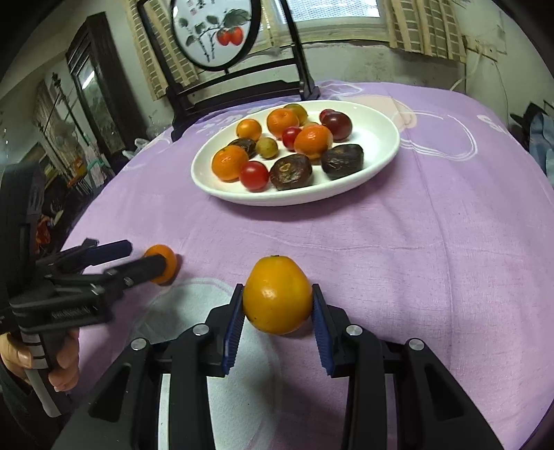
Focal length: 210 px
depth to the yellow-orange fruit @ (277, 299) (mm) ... 99
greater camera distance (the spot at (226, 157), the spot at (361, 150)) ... spot at (226, 157)
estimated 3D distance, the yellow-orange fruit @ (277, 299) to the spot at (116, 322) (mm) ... 187
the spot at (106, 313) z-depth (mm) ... 81
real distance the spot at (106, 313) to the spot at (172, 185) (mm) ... 247
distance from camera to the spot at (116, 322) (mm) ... 160
